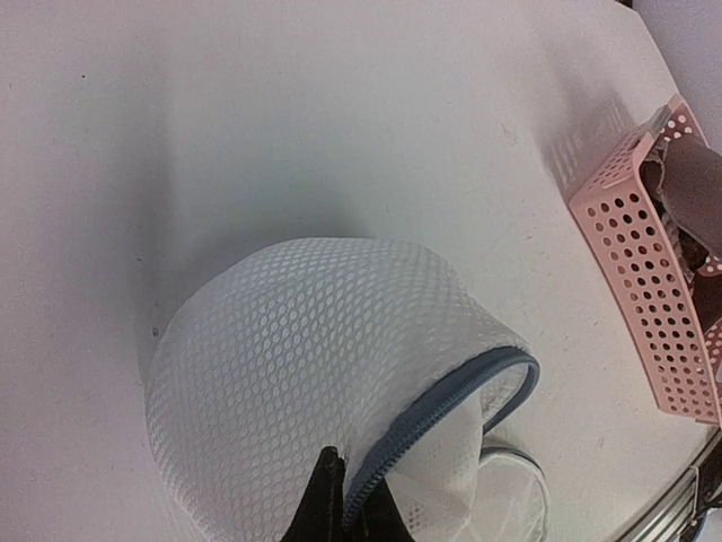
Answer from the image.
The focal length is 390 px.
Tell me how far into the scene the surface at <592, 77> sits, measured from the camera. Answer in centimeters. 35.2cm
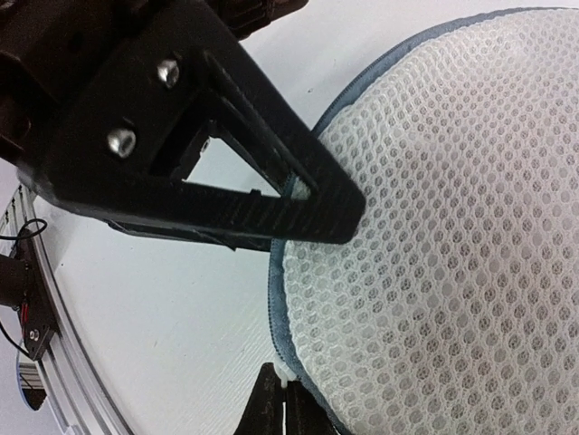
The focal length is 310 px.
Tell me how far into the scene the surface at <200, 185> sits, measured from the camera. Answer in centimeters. 7.4cm
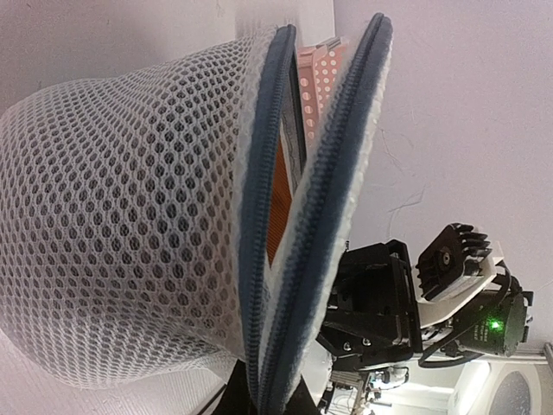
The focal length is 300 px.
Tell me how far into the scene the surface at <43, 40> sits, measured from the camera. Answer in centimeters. 11.3cm
